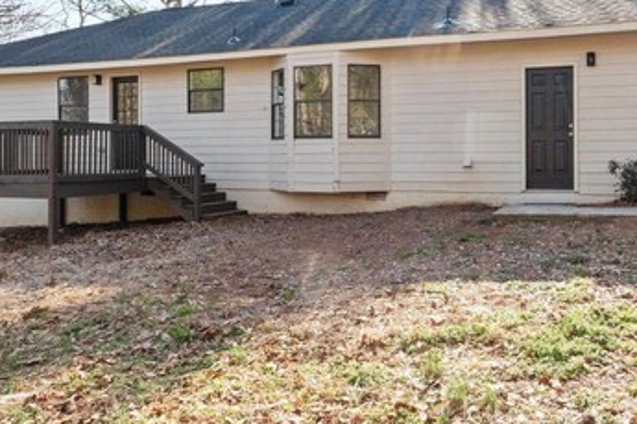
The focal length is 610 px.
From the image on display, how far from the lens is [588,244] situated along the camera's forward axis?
252 inches

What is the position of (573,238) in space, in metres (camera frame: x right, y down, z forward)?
(2.91, 0.32, 6.73)

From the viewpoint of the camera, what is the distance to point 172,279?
6779 millimetres

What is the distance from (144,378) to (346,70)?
7.19 metres

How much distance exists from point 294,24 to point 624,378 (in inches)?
396

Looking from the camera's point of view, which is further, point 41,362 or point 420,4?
point 420,4

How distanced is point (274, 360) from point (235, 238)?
5221 mm

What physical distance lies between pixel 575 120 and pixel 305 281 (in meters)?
5.38

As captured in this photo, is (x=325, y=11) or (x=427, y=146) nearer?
(x=427, y=146)

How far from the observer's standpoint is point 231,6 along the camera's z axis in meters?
14.8

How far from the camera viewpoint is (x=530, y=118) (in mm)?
9343

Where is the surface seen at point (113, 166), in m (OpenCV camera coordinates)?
(-3.42, -0.82, 11.14)

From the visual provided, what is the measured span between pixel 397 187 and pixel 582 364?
7.33m

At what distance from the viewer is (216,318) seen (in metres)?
5.14

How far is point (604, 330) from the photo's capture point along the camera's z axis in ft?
12.1

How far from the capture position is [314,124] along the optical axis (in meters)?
10.6

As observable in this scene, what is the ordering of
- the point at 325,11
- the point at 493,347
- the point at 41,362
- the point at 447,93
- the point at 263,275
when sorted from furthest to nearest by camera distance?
1. the point at 325,11
2. the point at 447,93
3. the point at 263,275
4. the point at 41,362
5. the point at 493,347

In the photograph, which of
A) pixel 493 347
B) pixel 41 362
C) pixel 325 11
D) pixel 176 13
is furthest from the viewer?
pixel 176 13

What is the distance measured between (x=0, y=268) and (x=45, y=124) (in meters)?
2.50

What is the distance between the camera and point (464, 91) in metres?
9.76

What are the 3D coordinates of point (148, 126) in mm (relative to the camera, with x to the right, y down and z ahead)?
(-3267, -1732, 12635)

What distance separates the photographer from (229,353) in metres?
4.30

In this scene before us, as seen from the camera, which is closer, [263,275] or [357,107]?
[263,275]
